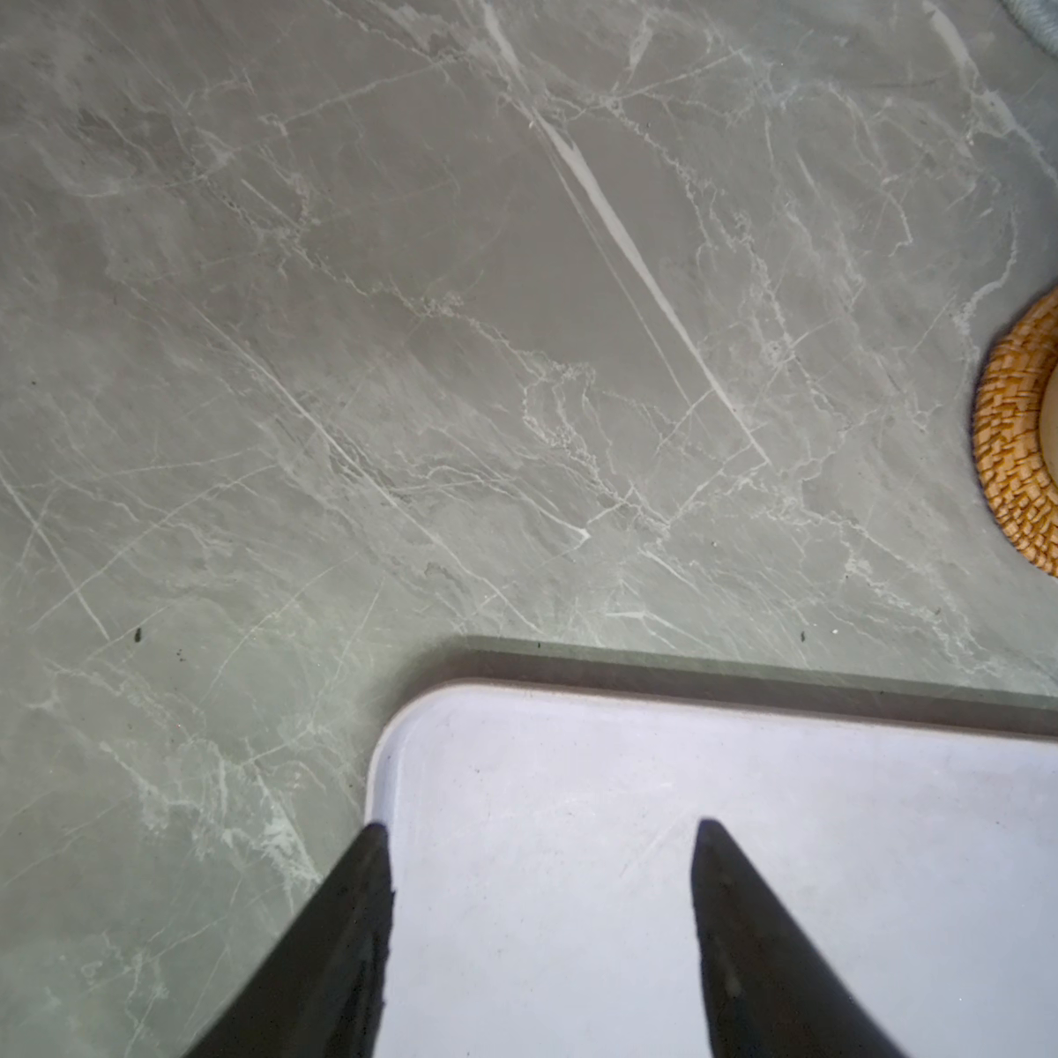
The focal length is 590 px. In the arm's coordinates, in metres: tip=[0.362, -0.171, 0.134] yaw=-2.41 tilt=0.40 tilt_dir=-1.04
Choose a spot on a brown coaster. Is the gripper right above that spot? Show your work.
Brown coaster: pixel (1043, 526)
Going straight down, the gripper lands at: (518, 642)
Offset right in the picture ~ 0.190 m
Offset up in the picture ~ 0.039 m
Picture right, in the arm's axes = (cos(yaw), sin(yaw)) = (cos(-2.41), sin(-2.41)) = (-0.744, -0.668)
Picture up, in the arm's axes = (-sin(yaw), cos(yaw)) = (0.668, -0.744)
Move = offset right * picture right + offset up * picture up = 0.190 * (-0.744, -0.668) + 0.039 * (0.668, -0.744) = (-0.115, -0.156) m
Goal = tip + move = (0.362, -0.171) + (-0.115, -0.156) = (0.247, -0.327) m
Length of the move = sqrt((-0.115)**2 + (-0.156)**2) = 0.194 m
Lined up (within 0.02 m)? 0.194 >= 0.02, so no
